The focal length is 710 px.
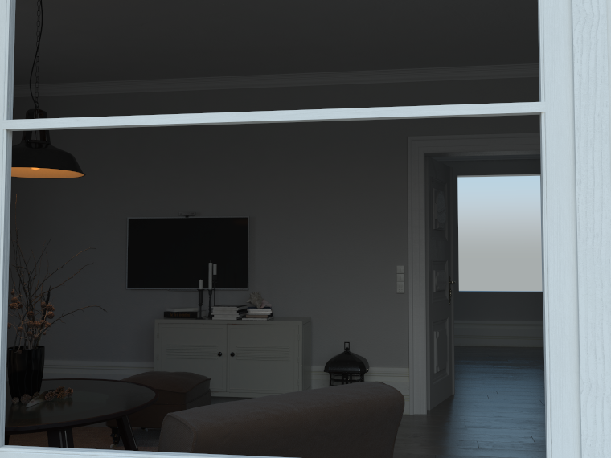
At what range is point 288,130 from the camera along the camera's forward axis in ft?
19.4

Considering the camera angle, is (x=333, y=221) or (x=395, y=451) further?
(x=333, y=221)

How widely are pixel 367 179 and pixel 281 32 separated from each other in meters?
1.50

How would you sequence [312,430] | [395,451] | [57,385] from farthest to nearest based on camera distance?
[395,451] > [57,385] > [312,430]

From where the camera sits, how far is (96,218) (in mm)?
6184

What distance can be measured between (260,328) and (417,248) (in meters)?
1.39

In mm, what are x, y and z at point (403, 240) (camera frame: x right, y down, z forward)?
(784, 93, 5696)

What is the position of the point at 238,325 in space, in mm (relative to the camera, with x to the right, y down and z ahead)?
(-502, 727, 5377)

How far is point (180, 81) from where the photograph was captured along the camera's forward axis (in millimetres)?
6041

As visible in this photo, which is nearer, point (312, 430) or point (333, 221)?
point (312, 430)

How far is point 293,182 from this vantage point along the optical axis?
588 centimetres

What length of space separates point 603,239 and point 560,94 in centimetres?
25

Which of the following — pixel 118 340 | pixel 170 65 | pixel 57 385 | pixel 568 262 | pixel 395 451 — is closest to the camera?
pixel 568 262

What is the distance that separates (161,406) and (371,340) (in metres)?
1.87

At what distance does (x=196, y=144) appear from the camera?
6.05 metres

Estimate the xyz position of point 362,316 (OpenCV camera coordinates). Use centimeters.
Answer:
(46, 71, 573)

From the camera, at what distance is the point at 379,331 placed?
18.7ft

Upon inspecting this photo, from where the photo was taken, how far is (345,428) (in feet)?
7.14

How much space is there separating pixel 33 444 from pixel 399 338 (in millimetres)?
2747

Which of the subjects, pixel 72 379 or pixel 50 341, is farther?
pixel 50 341

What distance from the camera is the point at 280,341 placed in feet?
17.4

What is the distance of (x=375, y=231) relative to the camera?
574 centimetres

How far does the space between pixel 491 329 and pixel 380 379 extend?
480cm
